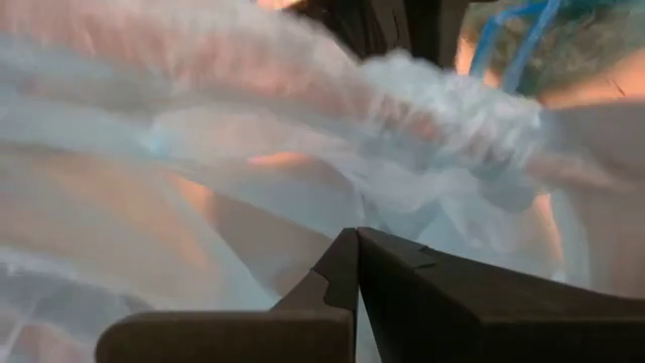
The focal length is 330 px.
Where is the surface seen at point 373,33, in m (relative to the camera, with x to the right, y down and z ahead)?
(0.023, -0.070, 0.153)

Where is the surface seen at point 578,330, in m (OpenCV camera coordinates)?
(0.027, 0.016, 0.034)

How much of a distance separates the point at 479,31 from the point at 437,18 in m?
0.37

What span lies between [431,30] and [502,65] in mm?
352

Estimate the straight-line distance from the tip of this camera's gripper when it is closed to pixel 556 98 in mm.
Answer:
431

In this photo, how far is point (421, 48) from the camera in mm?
155

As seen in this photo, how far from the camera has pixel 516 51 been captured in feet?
1.41

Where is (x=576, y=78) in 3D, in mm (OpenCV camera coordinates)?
(321, -133, 408)

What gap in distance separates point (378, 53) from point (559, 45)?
0.40 m

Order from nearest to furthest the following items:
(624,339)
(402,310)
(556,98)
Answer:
(624,339), (402,310), (556,98)

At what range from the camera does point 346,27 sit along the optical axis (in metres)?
0.16

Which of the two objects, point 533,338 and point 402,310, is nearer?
point 533,338

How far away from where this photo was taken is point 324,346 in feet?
0.12

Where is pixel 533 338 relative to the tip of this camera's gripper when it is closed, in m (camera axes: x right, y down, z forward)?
(0.011, -0.002, -0.075)

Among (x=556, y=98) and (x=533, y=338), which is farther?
(x=556, y=98)

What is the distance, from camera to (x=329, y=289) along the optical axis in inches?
2.57

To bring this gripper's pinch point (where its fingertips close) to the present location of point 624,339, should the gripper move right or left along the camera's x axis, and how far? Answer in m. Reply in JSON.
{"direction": "right", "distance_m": 0.020}

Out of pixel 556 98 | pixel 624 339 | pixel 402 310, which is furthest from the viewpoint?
pixel 556 98

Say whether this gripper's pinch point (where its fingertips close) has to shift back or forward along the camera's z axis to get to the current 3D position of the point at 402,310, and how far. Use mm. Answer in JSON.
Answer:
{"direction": "back", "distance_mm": 51}

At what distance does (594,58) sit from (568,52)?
29 millimetres

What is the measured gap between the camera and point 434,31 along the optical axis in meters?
0.15

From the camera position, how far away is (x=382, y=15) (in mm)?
145

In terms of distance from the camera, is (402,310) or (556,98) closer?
(402,310)

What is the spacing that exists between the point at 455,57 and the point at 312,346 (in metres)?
0.15

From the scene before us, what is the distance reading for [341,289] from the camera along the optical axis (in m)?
0.07

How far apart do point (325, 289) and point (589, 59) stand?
514 millimetres

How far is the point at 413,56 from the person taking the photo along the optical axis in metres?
0.16
